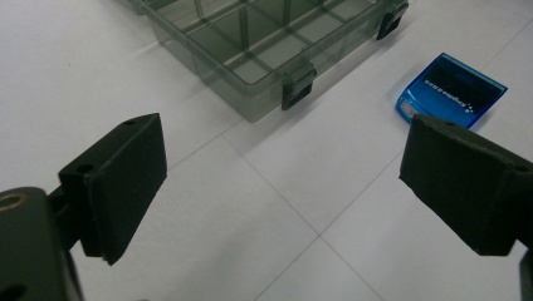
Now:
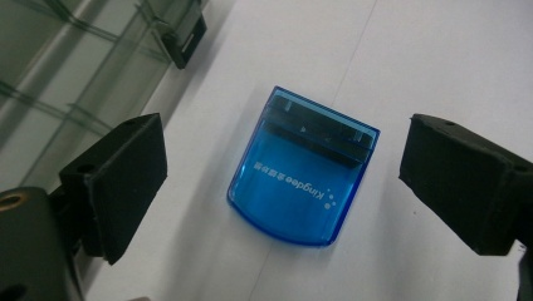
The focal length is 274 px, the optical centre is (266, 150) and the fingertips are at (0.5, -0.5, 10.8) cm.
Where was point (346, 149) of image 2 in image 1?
[482, 91]
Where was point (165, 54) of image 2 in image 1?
[376, 28]
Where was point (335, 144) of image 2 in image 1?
[475, 87]
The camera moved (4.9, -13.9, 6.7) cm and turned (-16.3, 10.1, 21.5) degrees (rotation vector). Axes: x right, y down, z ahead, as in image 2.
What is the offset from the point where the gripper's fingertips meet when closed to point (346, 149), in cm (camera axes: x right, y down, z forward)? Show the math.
Same point in image 1: (482, 91)
Lens distortion: small
Without the rotation = (482, 91) rotated by (16.3, -10.1, -21.5) degrees = (387, -57)
Shift in y = -57 − 149 = -206 px
Pixels from centre = -57 − 150 = -207 px
Depth = (focal length × move down − pixels from centre × move ahead) / shift = (274 × (-13.9) − (-207) × 6.7) / (-206) = (-3808.6 − (-1386.9)) / (-206) = -2421.7 / (-206) = 11.8 cm
Right of the camera = (x − centre x) × depth / focal length = (346 − 266) × 11.8 / 274 = 3.4 cm
Down from the camera = (y − centre y) × depth / focal length = (149 − 150) × 11.8 / 274 = 0.0 cm
From the fingertips = (right, down, depth) − fingertips = (3.4, 0.0, 11.8) − (0.5, -0.5, 10.8) = (2.9, 0.5, 1.0) cm
If I closed now, would that point be between the fingertips? maybe
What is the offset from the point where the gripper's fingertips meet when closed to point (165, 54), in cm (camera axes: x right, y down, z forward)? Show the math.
Same point in image 1: (376, 28)
Lens distortion: small
Without the rotation = (376, 28) rotated by (16.3, -10.1, -21.5) degrees = (265, -103)
Shift in y = -103 − 54 = -157 px
Pixels from centre = -103 − 150 = -253 px
Depth = (focal length × move down − pixels from centre × move ahead) / shift = (274 × (-13.9) − (-253) × 6.7) / (-157) = (-3808.6 − (-1695.1)) / (-157) = -2113.5 / (-157) = 13.5 cm
Right of the camera = (x − centre x) × depth / focal length = (165 − 266) × 13.5 / 274 = -5.0 cm
Down from the camera = (y − centre y) × depth / focal length = (54 − 150) × 13.5 / 274 = -4.7 cm
From the fingertips = (right, down, depth) − fingertips = (-5.0, -4.7, 13.5) − (0.5, -0.5, 10.8) = (-5.5, -4.2, 2.7) cm
If I closed now, would that point be between the fingertips? no
